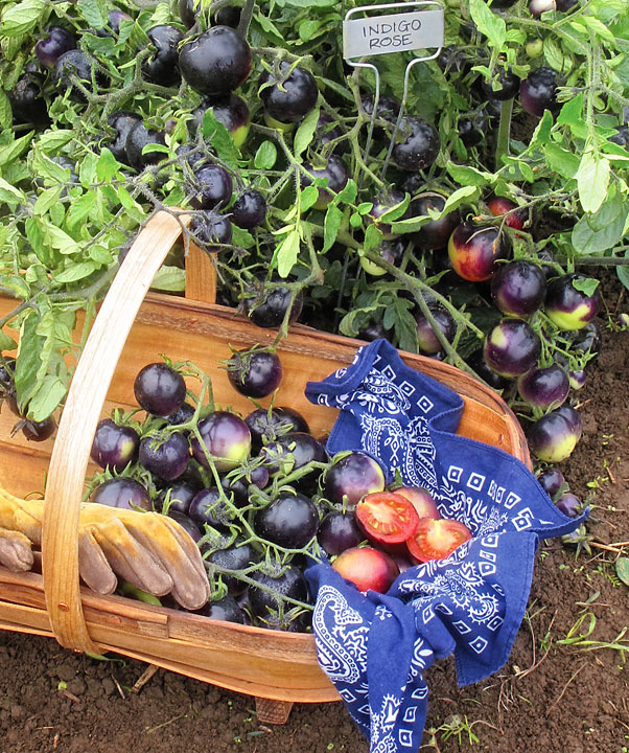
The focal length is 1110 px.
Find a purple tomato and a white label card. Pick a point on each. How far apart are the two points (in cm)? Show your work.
Purple tomato: pixel (287, 521), depth ≈ 76.9 cm
White label card: pixel (392, 33), depth ≈ 78.5 cm
Difference across the image ≈ 35.1 cm
Depth difference = 78.5 − 76.9 = 1.6 cm
Total distance = √(difference across the image² + depth difference²) = √(35.1² + 1.6²) = 35.1 cm
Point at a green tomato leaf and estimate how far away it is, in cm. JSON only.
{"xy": [27, 358], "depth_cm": 78.4}
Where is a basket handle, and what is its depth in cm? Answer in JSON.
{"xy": [86, 428], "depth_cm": 67.4}
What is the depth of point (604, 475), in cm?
97.0
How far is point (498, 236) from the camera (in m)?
0.871
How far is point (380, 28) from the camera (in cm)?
78.5
